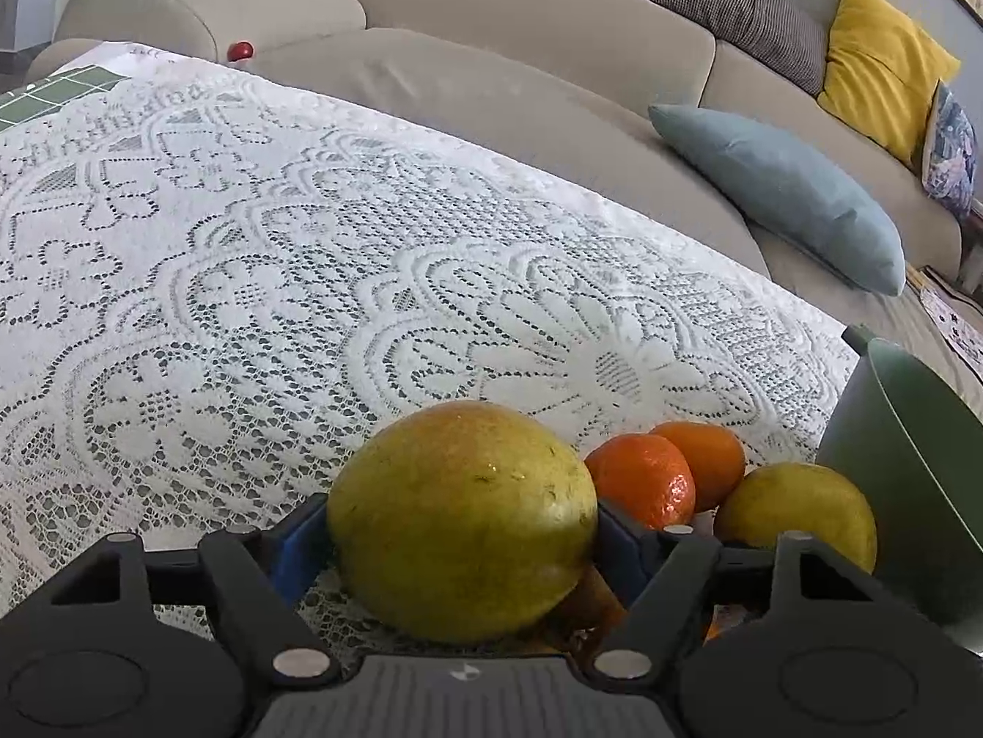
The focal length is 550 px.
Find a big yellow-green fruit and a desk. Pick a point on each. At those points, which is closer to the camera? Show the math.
Big yellow-green fruit: pixel (461, 519), depth ≈ 10.9 cm
Desk: pixel (168, 296), depth ≈ 20.9 cm
Comparison: 10.9 < 20.9
Closer to the camera: big yellow-green fruit
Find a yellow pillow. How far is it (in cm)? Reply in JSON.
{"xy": [882, 68], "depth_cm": 90.9}
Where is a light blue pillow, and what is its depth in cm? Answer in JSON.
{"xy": [784, 191], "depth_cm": 63.2}
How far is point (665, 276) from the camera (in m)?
0.40
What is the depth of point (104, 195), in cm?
24.5
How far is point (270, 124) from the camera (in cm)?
37.6
